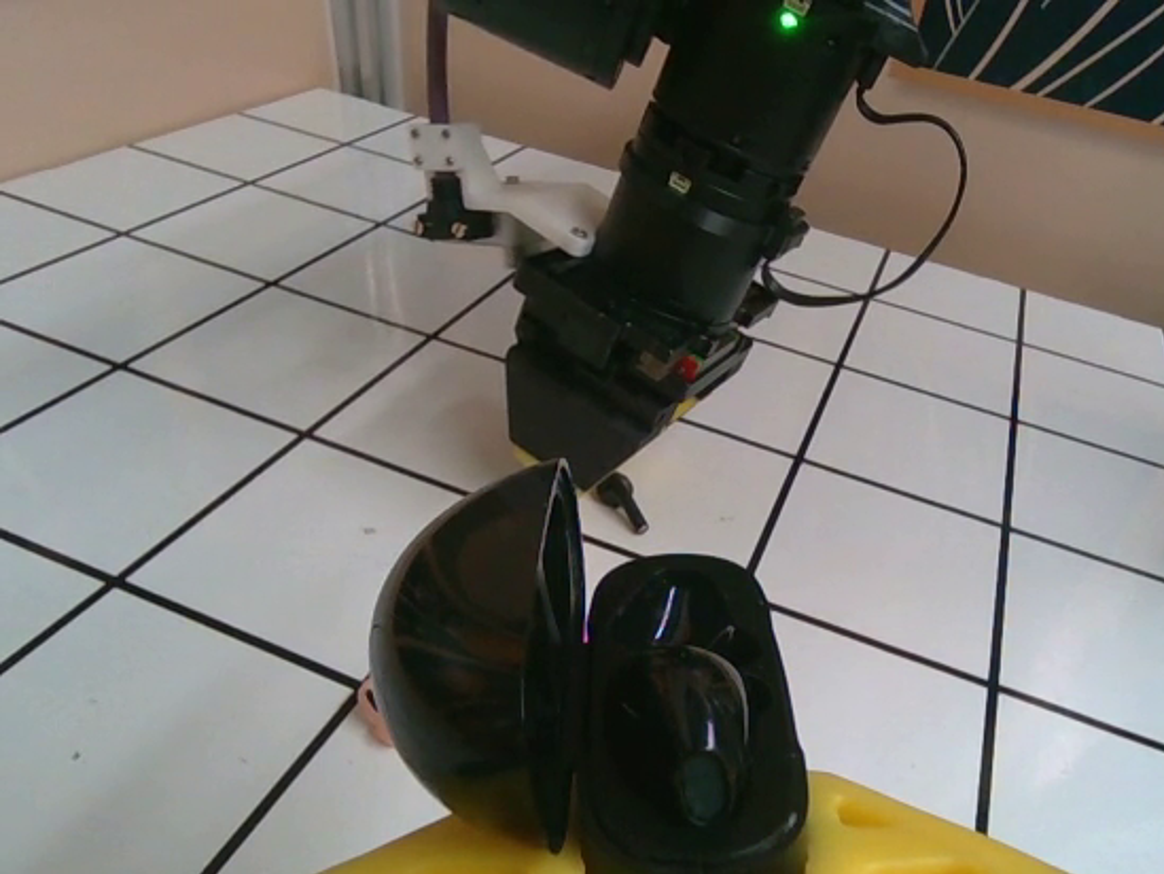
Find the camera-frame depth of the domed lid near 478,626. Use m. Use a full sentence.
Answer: The domed lid near 478,626 appears at a camera distance of 0.066m.
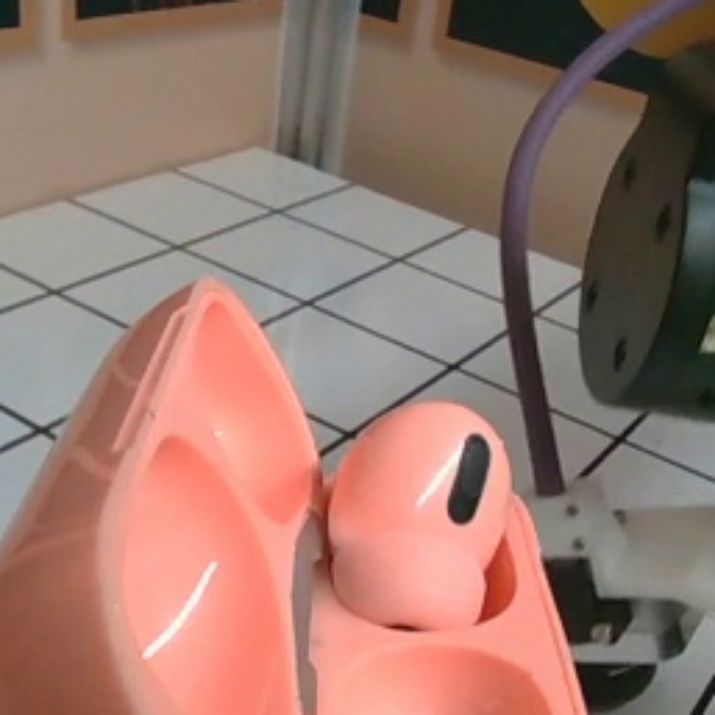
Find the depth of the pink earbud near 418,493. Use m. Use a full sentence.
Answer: The pink earbud near 418,493 appears at a camera distance of 0.088m.
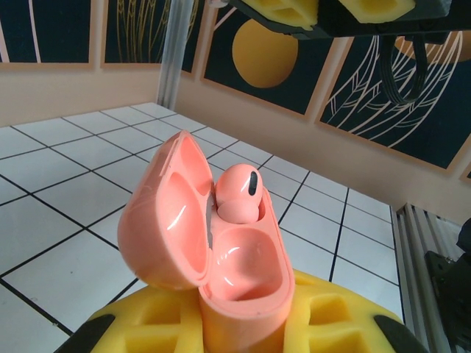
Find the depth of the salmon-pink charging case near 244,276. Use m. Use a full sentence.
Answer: The salmon-pink charging case near 244,276 appears at a camera distance of 0.071m.
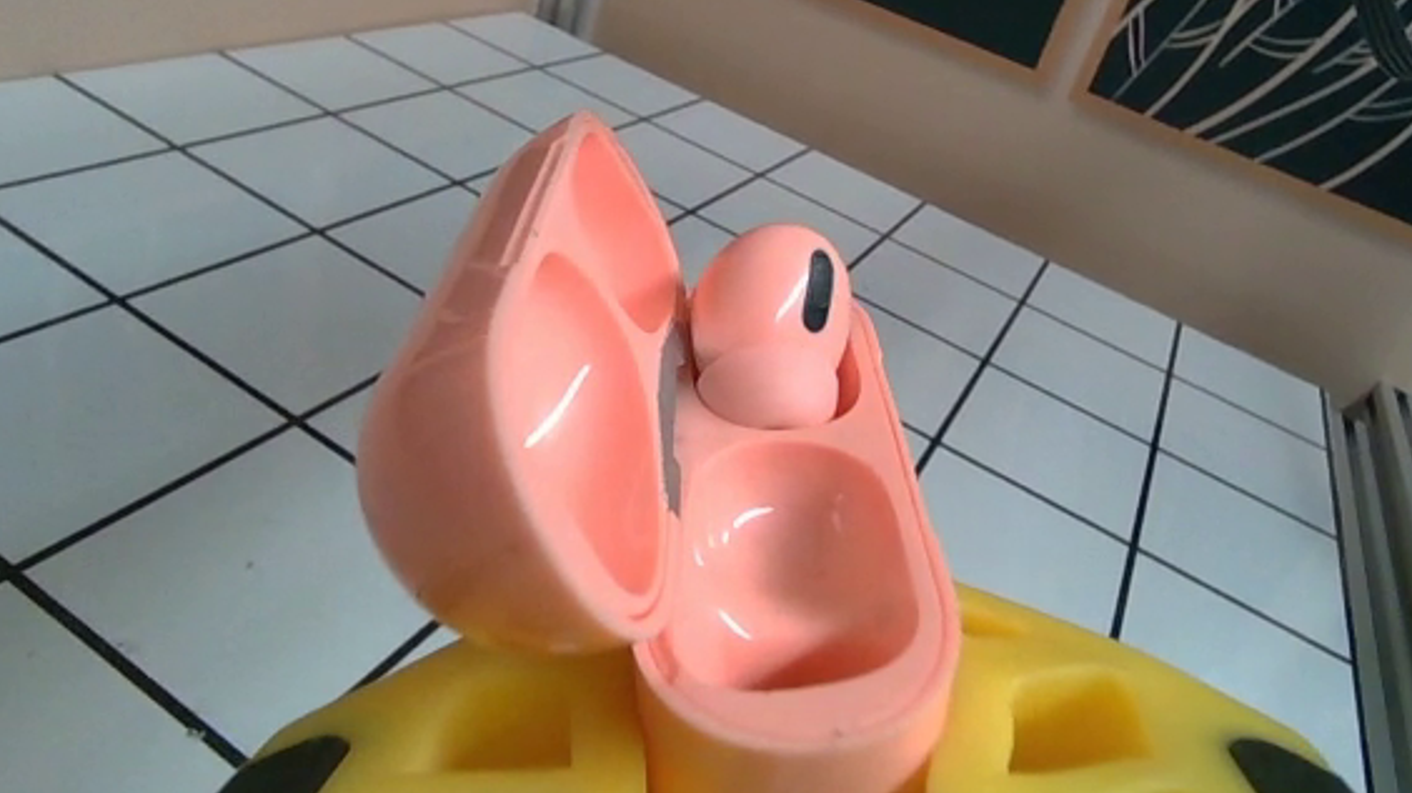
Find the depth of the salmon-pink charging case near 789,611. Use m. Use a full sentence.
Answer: The salmon-pink charging case near 789,611 appears at a camera distance of 0.072m.
